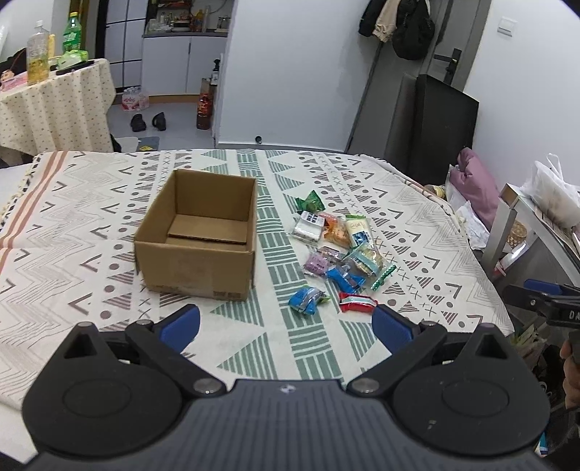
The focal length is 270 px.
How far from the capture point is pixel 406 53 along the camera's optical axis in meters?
1.051

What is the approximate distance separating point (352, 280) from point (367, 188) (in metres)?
0.361

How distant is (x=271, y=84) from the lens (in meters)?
1.447

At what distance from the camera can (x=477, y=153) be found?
86.3 cm

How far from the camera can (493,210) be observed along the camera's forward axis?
0.677m

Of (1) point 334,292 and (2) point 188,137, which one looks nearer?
(1) point 334,292

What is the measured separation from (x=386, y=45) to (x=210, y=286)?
1764 mm

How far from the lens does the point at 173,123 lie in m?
1.922

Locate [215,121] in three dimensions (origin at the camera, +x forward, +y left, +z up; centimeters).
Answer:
(170.4, 49.5, 83.3)

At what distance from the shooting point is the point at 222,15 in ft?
6.957

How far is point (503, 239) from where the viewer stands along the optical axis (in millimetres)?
508

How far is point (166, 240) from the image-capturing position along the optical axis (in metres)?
0.433

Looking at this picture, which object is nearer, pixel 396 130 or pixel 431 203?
pixel 431 203

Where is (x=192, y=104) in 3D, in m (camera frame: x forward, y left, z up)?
(2.310, 0.930, 1.352)

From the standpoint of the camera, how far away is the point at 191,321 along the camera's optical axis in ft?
0.394

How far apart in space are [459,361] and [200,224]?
47.7 cm

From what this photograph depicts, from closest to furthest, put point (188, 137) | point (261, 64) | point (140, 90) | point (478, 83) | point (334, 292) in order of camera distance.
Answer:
point (334, 292) < point (478, 83) < point (261, 64) < point (188, 137) < point (140, 90)

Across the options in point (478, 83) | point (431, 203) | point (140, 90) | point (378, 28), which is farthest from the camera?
point (140, 90)

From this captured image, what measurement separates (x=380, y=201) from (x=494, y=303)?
38.7 centimetres

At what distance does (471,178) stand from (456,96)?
0.360m

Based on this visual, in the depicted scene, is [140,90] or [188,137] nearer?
[188,137]

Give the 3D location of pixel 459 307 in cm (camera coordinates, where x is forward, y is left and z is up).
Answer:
(43.0, -33.3, -12.7)

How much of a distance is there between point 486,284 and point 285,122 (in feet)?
5.064
